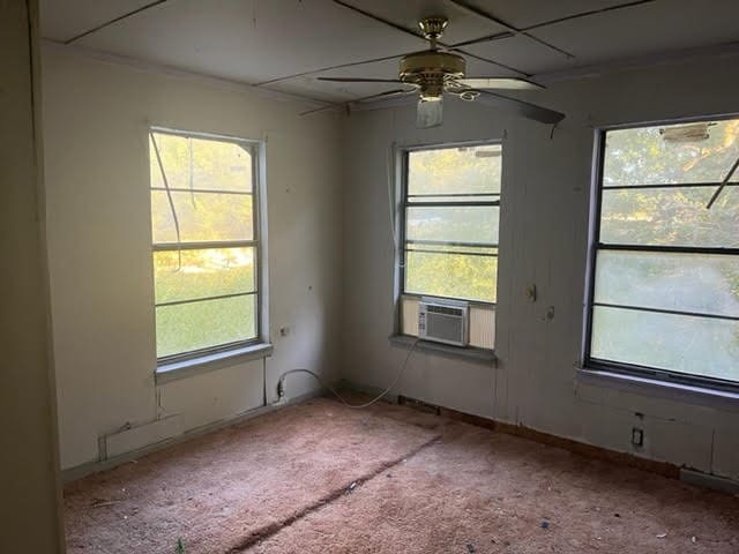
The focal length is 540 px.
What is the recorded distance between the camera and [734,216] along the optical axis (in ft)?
10.2

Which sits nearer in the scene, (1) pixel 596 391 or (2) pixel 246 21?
(2) pixel 246 21

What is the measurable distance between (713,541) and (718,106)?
2.32 meters

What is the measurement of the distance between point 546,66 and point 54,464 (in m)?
3.36

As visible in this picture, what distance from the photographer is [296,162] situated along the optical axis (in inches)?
174

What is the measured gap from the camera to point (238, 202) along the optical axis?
4129 millimetres

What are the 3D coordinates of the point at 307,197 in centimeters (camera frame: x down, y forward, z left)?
(-67, 455, 52)

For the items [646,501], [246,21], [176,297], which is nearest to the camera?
[246,21]

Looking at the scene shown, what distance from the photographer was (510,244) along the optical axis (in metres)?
3.90

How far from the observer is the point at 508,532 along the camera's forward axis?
2.76 m

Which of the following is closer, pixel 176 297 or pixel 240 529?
pixel 240 529

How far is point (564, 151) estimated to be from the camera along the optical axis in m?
3.60

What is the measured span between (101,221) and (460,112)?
2.61 m

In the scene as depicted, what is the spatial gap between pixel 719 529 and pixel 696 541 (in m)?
0.21

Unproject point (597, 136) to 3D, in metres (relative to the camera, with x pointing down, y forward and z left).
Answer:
(-0.91, 3.49, -1.48)

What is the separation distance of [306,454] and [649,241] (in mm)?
2616

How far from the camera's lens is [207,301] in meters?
3.96

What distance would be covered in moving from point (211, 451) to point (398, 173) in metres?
2.58

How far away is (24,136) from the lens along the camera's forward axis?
1131 millimetres

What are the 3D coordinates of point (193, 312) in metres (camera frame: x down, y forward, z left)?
(0.25, 3.89, 1.27)

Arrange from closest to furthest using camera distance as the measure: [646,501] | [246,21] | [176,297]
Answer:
[246,21]
[646,501]
[176,297]

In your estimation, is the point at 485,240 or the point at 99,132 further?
the point at 485,240

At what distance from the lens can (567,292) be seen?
12.0 feet
